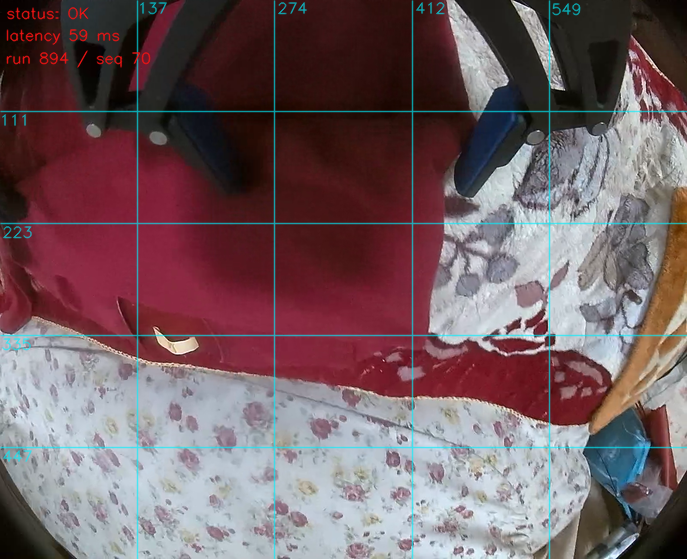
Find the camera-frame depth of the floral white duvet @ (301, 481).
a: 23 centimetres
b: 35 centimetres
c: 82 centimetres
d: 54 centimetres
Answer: a
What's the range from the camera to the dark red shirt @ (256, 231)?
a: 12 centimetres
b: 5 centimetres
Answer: a
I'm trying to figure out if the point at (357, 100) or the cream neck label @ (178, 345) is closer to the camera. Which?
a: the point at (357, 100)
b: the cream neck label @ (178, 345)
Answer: a
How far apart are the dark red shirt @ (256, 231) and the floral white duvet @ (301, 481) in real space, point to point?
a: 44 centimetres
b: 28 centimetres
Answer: b
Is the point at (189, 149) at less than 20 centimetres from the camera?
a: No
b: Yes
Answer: b
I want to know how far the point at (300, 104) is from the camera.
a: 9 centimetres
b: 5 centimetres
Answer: a
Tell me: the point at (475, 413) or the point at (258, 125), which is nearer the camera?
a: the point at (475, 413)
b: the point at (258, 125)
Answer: b
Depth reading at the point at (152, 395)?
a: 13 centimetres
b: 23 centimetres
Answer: b
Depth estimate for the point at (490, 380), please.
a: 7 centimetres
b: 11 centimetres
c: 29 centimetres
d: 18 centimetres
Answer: c
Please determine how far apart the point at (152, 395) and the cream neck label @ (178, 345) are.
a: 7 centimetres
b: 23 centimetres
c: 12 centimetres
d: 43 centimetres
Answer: c
